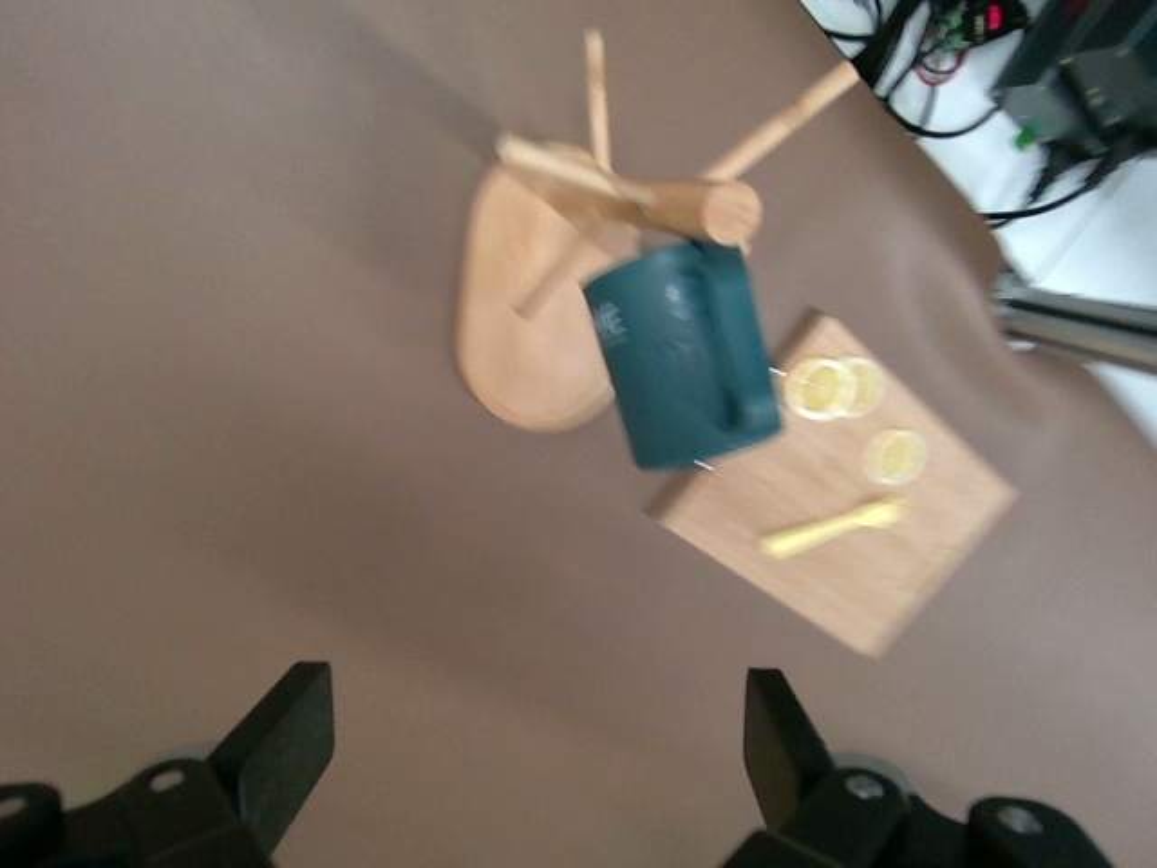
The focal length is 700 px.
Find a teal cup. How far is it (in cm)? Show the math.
Location: (677, 320)
Opposite edges: (656, 249), (716, 454)
Size in pixels = sqrt((716 - 656)^2 + (454 - 249)^2) = 214 px
Actual size: about 9.5 cm
Distance = focal length * actual size / size in pixels = 700 * 9.5 / 214 = 31.1 cm
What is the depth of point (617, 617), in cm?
68.7
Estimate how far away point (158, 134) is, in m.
0.457
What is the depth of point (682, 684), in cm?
73.9
